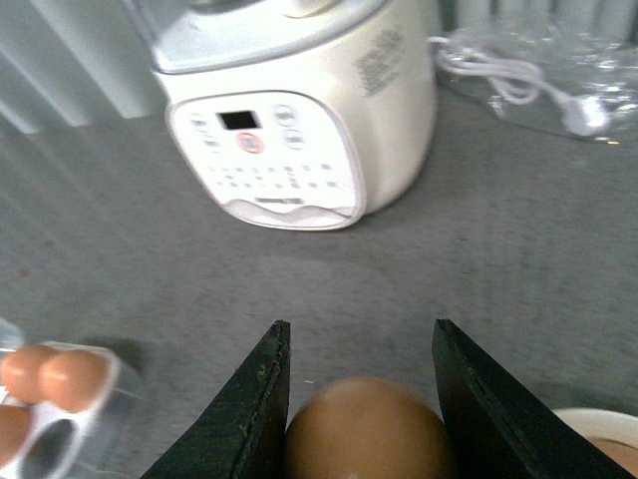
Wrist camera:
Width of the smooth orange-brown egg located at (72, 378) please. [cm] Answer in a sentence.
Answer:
Width-wise, the smooth orange-brown egg located at (72, 378) comes in at 4.4 cm.
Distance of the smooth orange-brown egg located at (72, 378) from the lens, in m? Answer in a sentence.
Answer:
From where the picture was taken, the smooth orange-brown egg located at (72, 378) is about 0.275 m away.
